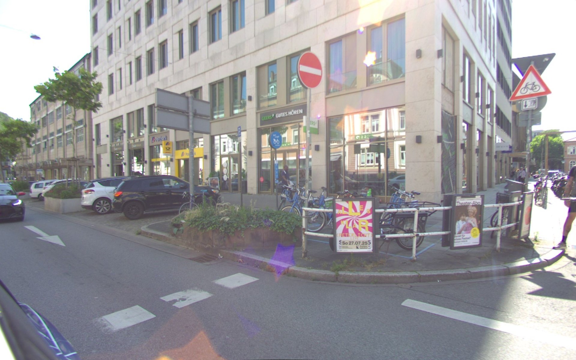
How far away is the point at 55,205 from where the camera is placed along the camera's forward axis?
49.8 ft

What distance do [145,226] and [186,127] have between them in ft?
11.4

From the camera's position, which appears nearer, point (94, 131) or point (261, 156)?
point (261, 156)

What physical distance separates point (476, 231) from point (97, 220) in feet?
42.0

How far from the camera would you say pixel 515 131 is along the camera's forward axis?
141ft

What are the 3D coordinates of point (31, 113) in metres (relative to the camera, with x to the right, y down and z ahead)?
(-53.82, -13.56, 63.89)

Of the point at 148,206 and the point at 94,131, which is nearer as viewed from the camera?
the point at 148,206

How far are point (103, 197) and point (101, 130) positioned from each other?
27.5 m

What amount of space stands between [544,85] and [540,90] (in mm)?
121

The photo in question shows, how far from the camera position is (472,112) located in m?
17.9

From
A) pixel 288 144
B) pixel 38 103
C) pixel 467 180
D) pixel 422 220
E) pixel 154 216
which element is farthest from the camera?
pixel 38 103

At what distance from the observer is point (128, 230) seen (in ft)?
30.7

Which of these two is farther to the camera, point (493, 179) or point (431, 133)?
point (493, 179)

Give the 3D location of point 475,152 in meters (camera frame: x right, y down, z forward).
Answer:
(11.50, -1.52, 17.95)

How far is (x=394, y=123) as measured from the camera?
36598mm

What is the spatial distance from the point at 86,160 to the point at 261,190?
102 feet

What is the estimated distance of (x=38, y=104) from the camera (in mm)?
58955

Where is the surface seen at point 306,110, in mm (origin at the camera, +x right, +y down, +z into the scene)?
(396, -1142, 5138)

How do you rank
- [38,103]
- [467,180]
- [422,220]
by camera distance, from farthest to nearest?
[38,103]
[467,180]
[422,220]

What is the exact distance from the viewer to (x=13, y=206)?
39.0ft

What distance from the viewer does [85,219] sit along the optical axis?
1231 cm

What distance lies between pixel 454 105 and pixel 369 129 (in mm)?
24274

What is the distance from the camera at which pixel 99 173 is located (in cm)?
3744
